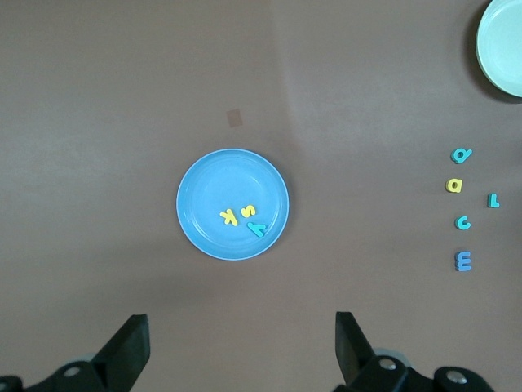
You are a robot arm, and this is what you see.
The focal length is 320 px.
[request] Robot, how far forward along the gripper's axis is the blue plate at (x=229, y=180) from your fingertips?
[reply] About 41.1 centimeters
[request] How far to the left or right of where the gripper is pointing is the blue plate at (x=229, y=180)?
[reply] 5.1 centimeters to the left
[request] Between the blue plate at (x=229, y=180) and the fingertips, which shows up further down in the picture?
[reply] The fingertips
